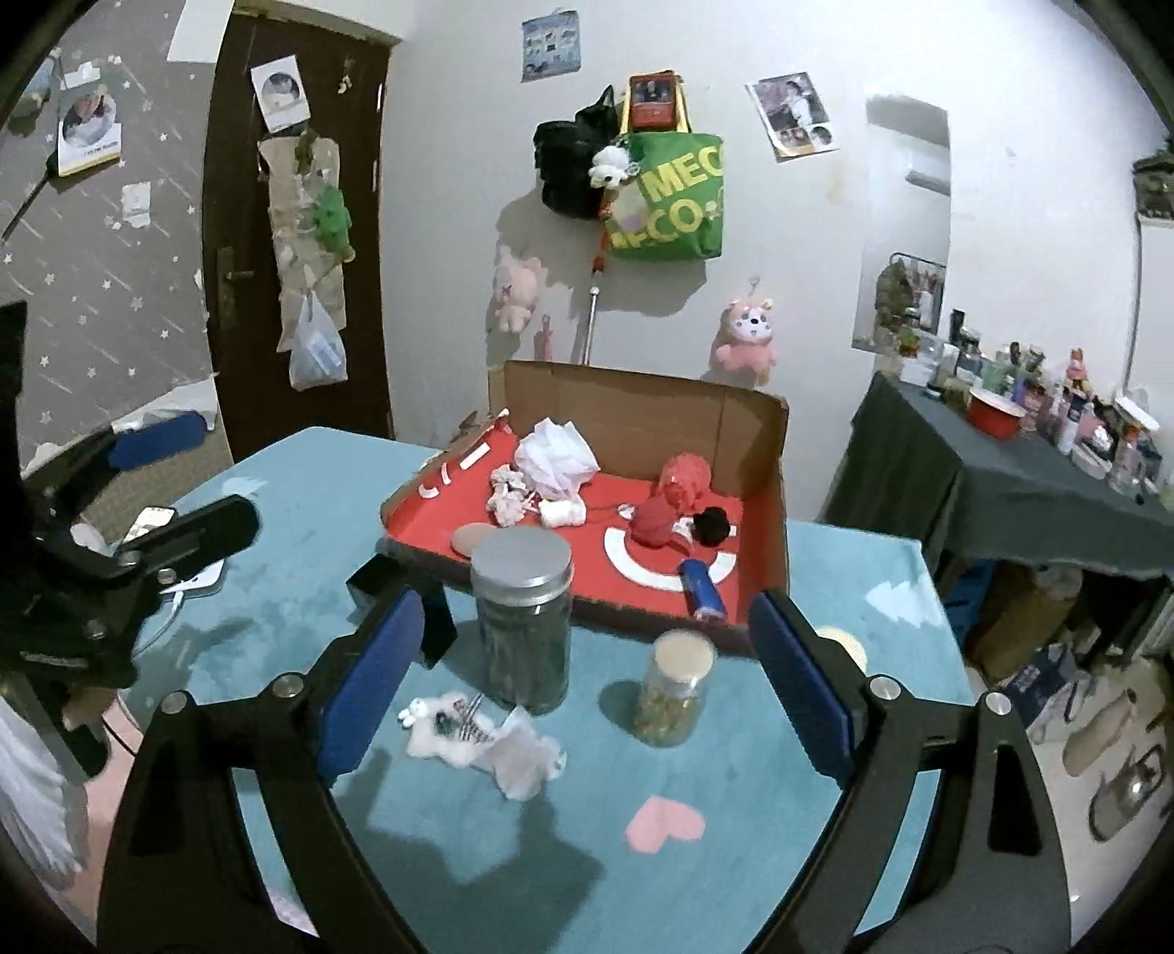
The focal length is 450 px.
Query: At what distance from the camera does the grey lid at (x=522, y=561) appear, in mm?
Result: It's 236 millimeters away.
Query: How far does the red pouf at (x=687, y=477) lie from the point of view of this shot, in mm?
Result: Approximately 489 millimeters.
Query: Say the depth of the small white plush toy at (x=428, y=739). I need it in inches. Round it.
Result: That's 9 inches.
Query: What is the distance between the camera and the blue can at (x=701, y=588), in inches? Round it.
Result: The depth is 15 inches.
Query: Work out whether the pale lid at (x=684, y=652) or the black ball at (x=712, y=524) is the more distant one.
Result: I'd go with the black ball.
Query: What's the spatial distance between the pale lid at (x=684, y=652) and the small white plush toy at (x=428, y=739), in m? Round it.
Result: Roughly 0.17 meters in a straight line.
